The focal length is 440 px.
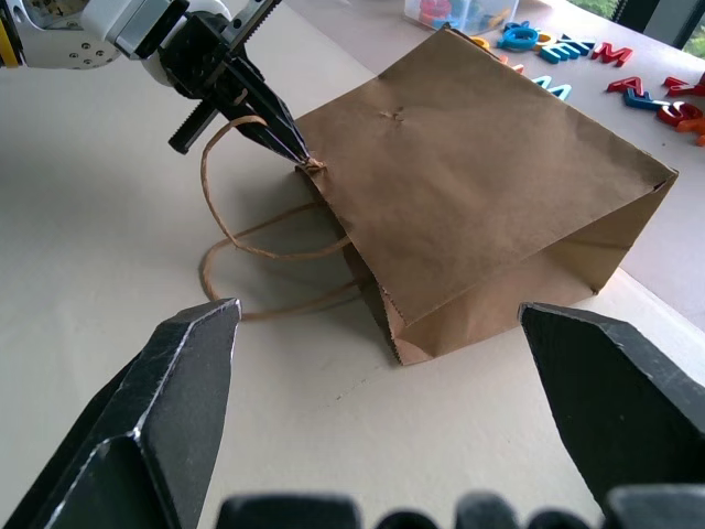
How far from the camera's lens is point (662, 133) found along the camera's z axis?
1.317ft

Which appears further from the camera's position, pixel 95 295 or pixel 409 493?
pixel 95 295

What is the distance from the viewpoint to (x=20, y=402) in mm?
212

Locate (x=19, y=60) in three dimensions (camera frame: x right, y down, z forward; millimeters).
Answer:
(-212, -134, 277)

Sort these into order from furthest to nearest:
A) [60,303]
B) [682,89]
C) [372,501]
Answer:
[682,89], [60,303], [372,501]

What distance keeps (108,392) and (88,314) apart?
21.6 centimetres

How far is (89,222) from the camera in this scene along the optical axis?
0.979 feet

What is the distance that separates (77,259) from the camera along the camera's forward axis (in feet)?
0.907

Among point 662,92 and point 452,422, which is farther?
point 662,92

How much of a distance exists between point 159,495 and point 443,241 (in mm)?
183

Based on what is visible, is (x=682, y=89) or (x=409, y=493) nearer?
(x=409, y=493)

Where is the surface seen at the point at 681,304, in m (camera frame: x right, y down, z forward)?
(0.191, 0.022, 0.248)

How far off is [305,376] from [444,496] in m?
0.085

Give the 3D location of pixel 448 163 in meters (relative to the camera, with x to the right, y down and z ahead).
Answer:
(0.058, -0.059, 0.249)

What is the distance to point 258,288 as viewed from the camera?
26.1 cm

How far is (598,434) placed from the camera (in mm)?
75

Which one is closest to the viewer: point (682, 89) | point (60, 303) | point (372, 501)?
point (372, 501)

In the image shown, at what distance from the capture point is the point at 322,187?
27.9cm

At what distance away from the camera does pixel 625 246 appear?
0.762 feet

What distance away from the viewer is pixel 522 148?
236mm

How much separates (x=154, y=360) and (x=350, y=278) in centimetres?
19.9

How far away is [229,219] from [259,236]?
0.093 feet

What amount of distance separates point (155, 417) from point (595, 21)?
749 millimetres
